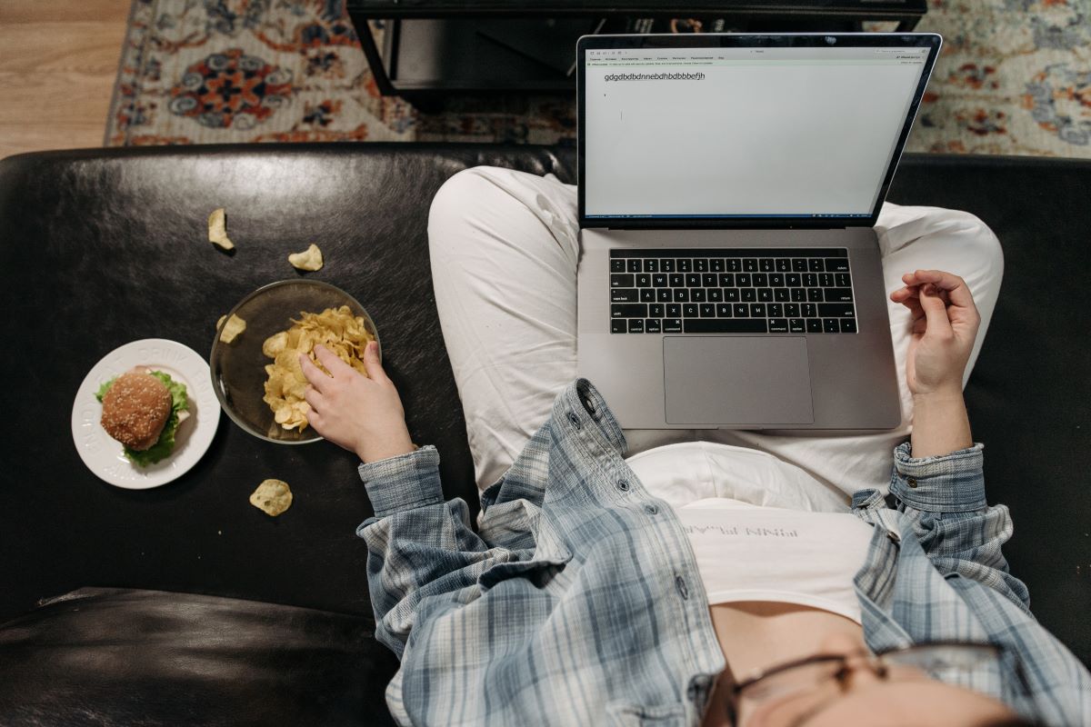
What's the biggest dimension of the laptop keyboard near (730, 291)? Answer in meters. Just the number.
0.282
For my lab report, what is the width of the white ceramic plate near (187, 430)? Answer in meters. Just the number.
0.190
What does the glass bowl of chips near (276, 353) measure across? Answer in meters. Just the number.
0.205
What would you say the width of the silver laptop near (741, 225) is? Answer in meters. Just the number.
0.336
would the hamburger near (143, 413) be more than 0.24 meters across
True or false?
False.
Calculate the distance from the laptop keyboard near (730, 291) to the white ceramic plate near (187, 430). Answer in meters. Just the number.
0.673
